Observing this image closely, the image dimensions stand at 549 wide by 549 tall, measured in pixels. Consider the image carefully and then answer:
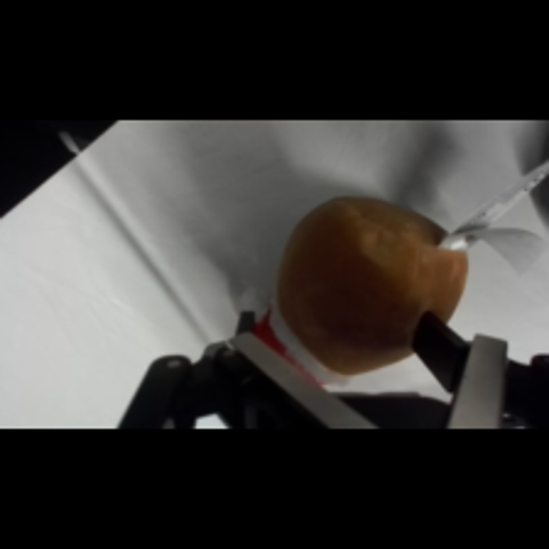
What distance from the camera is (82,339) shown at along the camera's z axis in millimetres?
225

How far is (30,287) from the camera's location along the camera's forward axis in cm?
21.6

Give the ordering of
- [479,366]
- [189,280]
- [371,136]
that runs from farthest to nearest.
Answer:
[189,280] > [371,136] > [479,366]

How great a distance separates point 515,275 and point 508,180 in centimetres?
6.6

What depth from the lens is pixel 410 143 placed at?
18.9cm

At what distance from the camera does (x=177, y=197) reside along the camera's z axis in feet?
0.655

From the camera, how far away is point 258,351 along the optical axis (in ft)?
0.332

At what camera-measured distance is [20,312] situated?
22.1 cm

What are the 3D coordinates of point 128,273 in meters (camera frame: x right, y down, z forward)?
(-0.105, -0.004, 0.212)

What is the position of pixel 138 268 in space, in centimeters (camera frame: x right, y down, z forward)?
(-9.8, -0.7, 21.1)

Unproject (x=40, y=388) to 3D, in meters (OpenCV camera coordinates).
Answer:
(-0.187, 0.088, 0.236)

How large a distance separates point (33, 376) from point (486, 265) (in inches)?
13.73

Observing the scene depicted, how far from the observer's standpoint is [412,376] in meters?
0.225

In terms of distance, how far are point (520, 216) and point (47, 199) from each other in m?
0.318

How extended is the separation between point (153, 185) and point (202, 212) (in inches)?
1.44

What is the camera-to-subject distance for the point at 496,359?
9.3 cm

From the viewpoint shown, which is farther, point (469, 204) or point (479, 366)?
point (469, 204)

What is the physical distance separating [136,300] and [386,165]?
0.197 metres

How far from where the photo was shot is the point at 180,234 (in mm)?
205

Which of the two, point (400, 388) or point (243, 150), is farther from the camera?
point (400, 388)

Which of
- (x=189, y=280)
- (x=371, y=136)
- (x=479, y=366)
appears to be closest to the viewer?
(x=479, y=366)

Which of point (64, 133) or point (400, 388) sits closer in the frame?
point (64, 133)

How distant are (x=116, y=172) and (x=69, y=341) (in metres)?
0.133
